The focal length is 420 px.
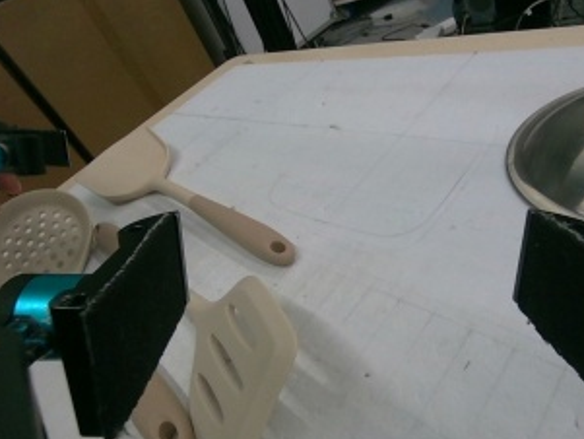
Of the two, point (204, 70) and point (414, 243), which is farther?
point (204, 70)

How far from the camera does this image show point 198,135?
504 mm

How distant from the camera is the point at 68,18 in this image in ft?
5.484

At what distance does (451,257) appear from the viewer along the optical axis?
0.731 feet

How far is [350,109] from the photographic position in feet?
1.292

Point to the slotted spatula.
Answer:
(241, 358)

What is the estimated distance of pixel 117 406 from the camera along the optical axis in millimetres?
70

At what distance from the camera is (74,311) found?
2.48 inches

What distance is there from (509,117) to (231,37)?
128.1cm

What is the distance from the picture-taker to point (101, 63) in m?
1.764

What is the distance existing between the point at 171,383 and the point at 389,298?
0.429 feet

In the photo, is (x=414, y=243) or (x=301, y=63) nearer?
(x=414, y=243)

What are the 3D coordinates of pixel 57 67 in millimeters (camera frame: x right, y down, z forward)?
(-926, -602, 1687)

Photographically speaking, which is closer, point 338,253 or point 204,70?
point 338,253

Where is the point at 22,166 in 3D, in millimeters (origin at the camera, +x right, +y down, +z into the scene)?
(-160, -32, 255)

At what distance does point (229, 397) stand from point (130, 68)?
192.0 centimetres

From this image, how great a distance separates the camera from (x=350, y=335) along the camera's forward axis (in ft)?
0.701

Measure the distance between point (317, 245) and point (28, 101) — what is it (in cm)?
183.7
